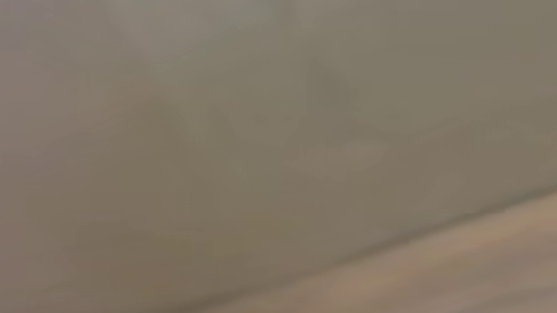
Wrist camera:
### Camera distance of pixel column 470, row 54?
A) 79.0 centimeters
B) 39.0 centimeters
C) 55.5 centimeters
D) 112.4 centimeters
C

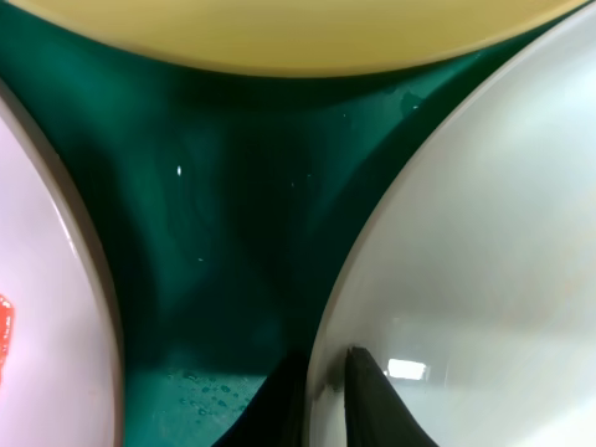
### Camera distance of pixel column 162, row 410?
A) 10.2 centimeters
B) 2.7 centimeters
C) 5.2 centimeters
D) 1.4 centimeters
A

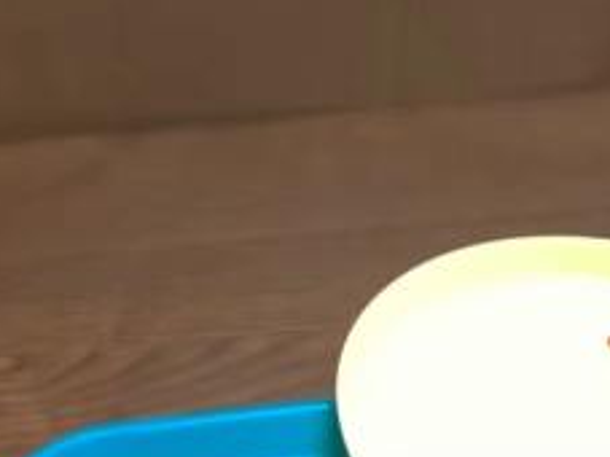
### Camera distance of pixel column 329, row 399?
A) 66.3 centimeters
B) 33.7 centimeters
B

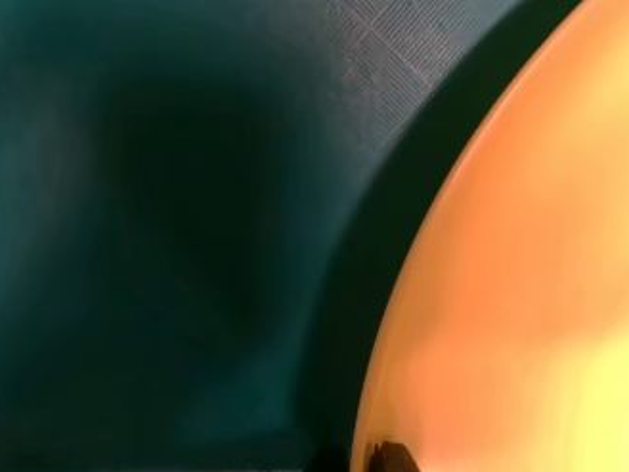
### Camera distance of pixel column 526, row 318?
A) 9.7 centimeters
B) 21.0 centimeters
A

